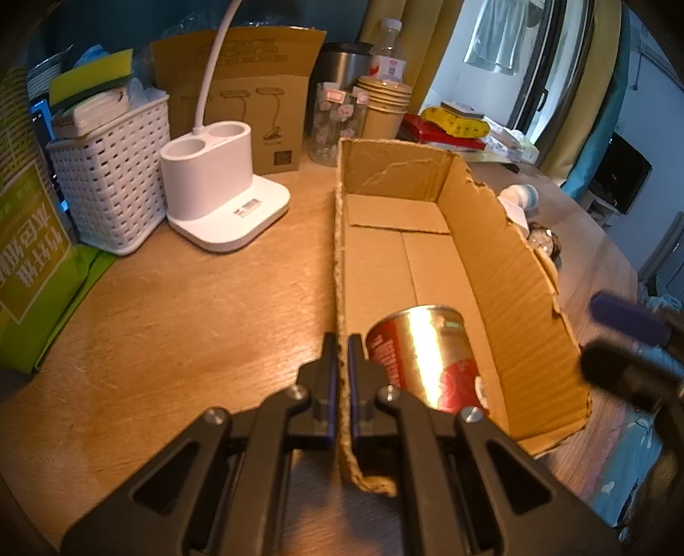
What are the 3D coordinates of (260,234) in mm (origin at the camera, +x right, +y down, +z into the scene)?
(-69, -36, 217)

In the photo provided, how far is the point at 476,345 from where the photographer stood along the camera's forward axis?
16.9 cm

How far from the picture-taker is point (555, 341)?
10.9 centimetres

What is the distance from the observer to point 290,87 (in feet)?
0.710

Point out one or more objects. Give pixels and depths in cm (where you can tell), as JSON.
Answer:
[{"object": "white woven basket", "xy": [115, 171]}, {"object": "wooden tabletop", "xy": [179, 307], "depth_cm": 15.8}]

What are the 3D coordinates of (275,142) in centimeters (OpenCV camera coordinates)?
(-7.3, -15.0, 26.0)

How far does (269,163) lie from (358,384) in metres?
0.269

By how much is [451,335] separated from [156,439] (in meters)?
0.168

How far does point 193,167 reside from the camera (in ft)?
0.550

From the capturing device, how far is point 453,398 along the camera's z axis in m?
0.087

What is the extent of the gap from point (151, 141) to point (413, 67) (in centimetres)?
45.9

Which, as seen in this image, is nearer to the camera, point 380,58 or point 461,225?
point 461,225

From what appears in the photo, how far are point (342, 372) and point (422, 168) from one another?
228mm

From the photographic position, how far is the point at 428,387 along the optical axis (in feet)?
0.305

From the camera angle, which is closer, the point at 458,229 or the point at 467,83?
the point at 458,229

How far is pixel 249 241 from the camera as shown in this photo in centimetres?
20.5

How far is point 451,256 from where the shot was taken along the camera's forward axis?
0.224 m

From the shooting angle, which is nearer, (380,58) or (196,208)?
(196,208)
